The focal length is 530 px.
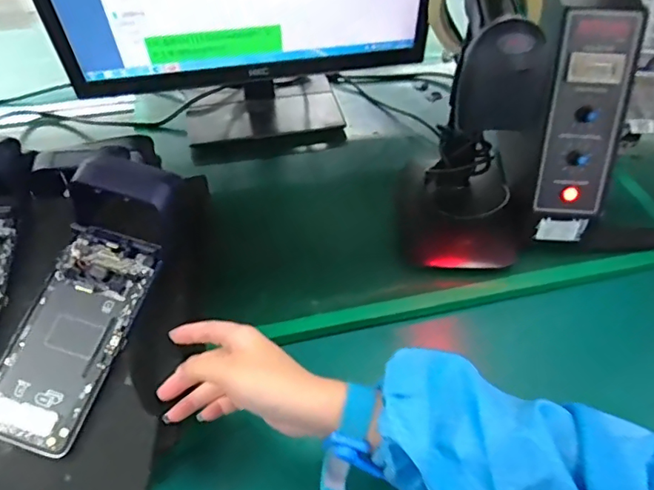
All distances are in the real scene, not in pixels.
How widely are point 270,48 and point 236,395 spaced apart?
0.476 m

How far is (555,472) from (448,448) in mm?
65

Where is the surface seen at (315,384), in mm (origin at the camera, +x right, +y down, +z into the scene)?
(-7, 96, 357)

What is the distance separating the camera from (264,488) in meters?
0.399

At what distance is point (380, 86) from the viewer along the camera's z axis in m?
0.891

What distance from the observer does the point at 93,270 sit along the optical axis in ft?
1.379

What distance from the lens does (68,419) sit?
1.235 feet

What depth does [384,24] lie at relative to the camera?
69.5 cm

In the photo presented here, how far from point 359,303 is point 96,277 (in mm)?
242

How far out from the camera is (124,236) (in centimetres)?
42.9

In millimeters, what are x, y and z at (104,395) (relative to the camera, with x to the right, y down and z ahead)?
(-164, 112, 390)

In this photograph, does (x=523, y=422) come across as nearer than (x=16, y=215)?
Yes

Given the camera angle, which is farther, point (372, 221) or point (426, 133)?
point (426, 133)

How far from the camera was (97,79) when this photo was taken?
667 mm

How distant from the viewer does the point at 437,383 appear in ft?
1.115

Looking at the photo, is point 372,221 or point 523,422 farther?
point 372,221

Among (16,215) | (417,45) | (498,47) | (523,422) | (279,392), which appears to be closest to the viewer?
(523,422)

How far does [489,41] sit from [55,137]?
648 mm

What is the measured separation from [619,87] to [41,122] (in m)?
0.741

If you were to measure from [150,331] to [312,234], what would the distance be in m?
0.268

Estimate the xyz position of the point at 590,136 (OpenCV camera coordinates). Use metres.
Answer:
(0.251, -0.102, 0.501)

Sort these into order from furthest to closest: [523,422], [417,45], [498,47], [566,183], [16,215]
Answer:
[417,45] > [566,183] > [16,215] > [498,47] > [523,422]

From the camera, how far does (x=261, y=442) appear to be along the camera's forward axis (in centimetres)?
40.9
